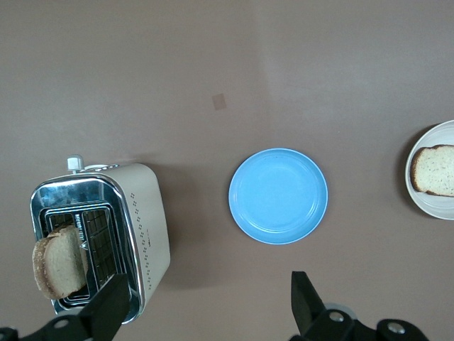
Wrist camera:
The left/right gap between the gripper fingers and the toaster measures 16.3 centimeters left.
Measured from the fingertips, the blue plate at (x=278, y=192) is 42.0 centimeters away.
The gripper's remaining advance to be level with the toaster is 24.1 centimeters.
